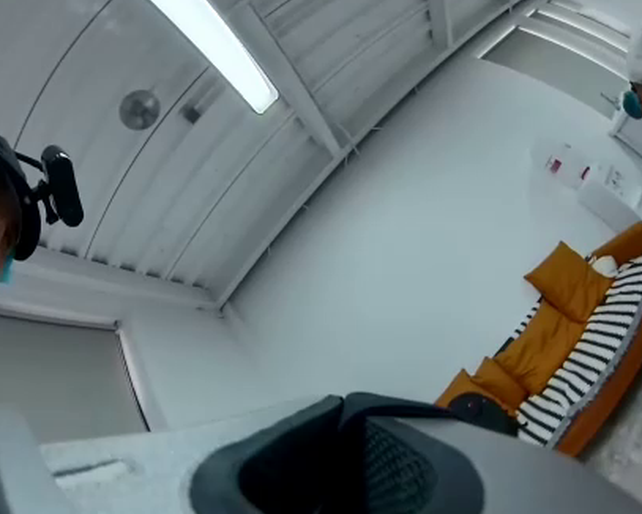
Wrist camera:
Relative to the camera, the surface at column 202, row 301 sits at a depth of 225.4cm.
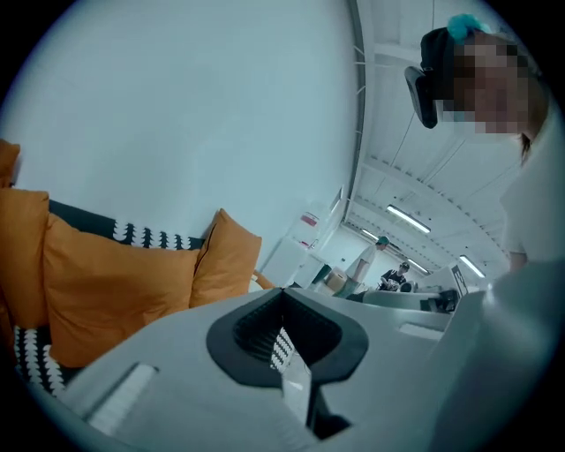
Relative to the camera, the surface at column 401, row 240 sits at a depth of 422.2cm.
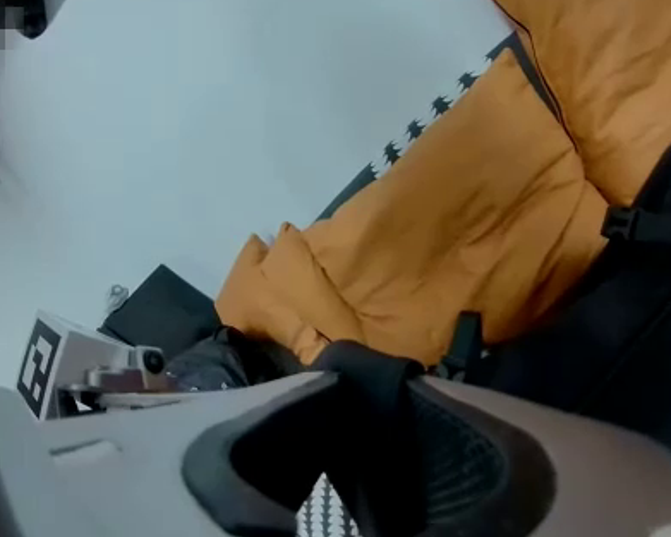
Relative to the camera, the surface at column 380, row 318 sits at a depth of 49.0cm.
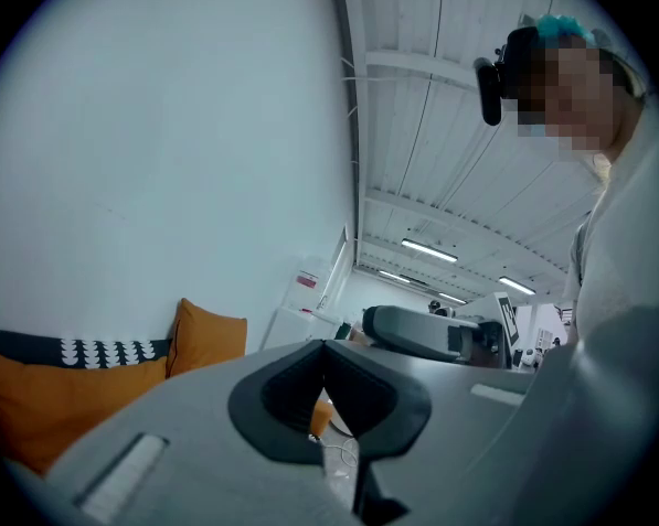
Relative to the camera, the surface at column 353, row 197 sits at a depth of 281.9cm.
